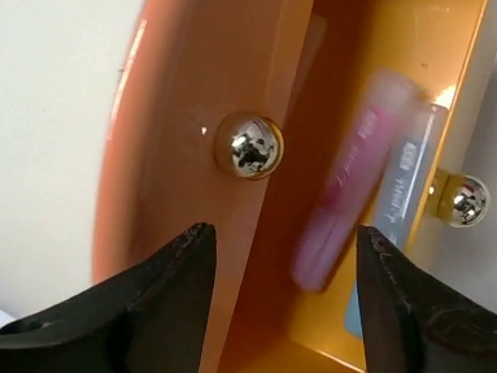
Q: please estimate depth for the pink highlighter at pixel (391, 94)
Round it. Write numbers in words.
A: Twenty-four centimetres
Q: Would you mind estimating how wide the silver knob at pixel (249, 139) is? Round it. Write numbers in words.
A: Two centimetres
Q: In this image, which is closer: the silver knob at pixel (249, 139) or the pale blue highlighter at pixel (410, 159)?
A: The silver knob
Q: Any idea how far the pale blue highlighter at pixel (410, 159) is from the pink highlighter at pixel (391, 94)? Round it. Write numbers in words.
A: Three centimetres
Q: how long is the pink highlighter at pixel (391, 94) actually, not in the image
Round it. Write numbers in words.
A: Twelve centimetres
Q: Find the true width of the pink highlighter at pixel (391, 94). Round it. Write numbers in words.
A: Two centimetres
